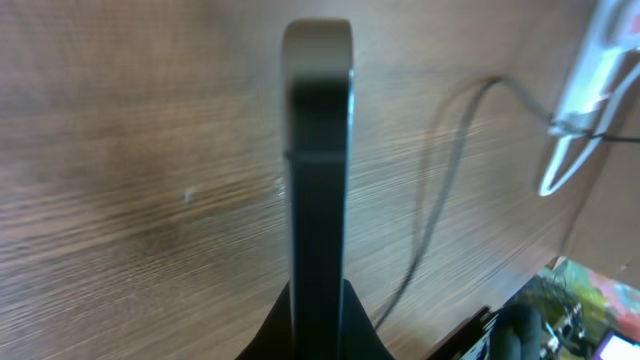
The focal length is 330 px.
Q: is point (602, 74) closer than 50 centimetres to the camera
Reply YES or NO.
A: YES.
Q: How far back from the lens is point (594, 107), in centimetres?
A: 38.0 centimetres.
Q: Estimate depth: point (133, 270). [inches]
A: 5.4 inches.
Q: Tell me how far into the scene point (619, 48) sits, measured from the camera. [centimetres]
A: 33.2 centimetres.
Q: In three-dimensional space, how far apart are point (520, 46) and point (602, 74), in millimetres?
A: 168 millimetres.
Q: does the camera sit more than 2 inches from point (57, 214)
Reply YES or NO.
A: YES.
